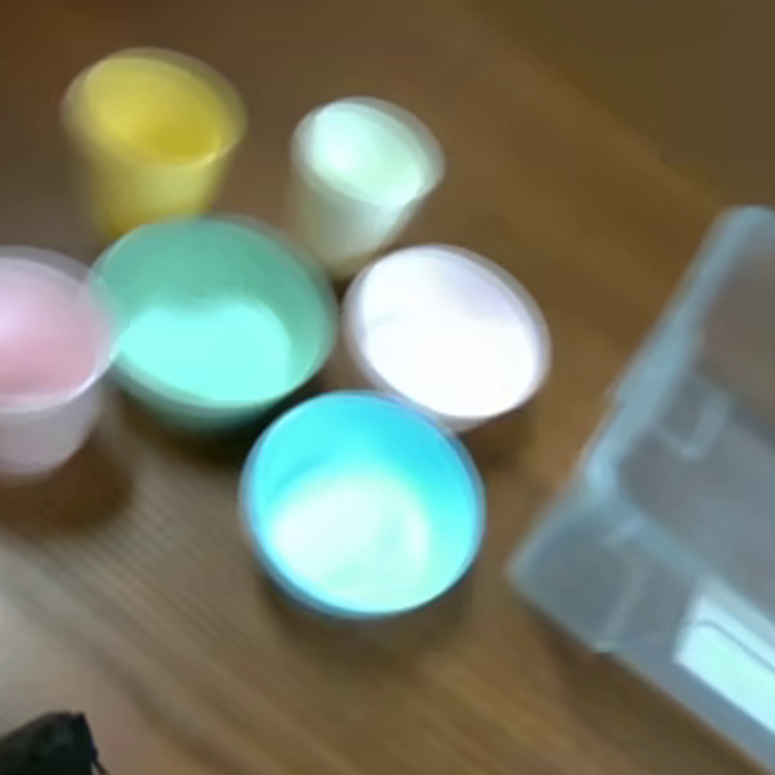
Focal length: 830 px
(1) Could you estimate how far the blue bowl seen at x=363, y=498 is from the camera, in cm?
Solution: ~45.9 cm
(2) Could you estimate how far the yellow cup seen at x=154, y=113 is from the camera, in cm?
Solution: ~46.1 cm
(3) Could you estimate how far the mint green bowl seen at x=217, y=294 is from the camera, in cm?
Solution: ~48.2 cm
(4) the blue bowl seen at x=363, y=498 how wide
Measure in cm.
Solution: ~11.8 cm
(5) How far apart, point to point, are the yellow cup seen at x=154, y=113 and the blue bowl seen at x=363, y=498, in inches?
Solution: ~9.7 in
